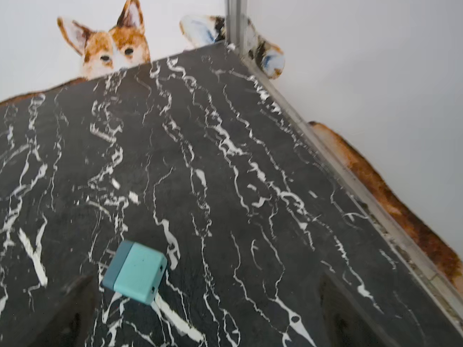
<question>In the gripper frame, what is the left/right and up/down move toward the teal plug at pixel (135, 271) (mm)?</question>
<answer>69 to the left and 106 down</answer>
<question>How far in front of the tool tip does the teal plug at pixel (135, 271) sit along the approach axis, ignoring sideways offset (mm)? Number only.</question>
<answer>89</answer>
